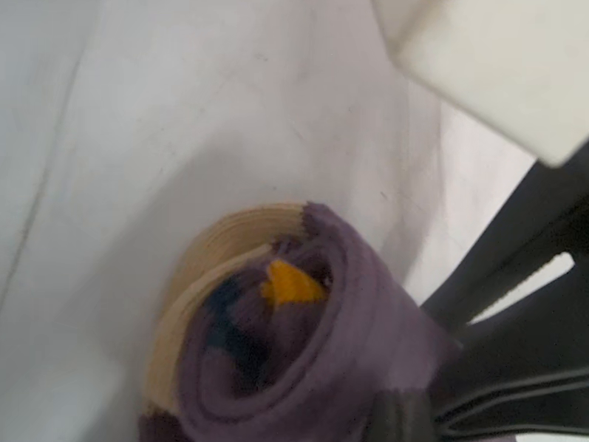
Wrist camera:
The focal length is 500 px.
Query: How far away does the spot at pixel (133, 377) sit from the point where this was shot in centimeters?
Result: 12.5 centimetres.
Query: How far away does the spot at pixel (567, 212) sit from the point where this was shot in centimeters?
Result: 10.0 centimetres.
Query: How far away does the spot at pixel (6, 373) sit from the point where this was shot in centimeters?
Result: 11.3 centimetres.
